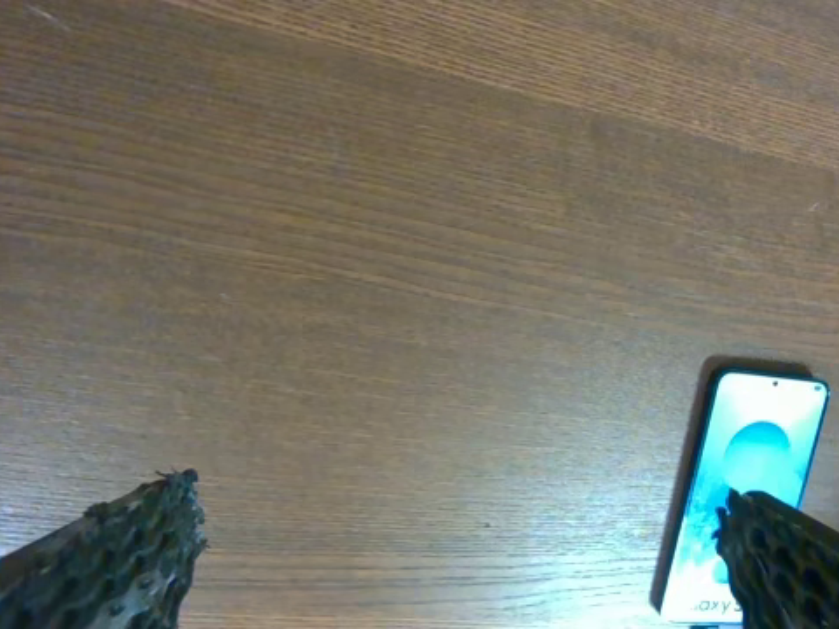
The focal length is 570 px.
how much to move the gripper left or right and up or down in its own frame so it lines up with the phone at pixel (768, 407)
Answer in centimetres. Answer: It's 16.9 cm to the right and 11.6 cm down.
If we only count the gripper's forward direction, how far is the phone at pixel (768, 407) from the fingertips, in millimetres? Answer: Still 195 mm.
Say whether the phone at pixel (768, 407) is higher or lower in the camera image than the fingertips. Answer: In the camera image, the phone at pixel (768, 407) appears higher than the fingertips.
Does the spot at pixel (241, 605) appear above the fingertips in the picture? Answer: No.
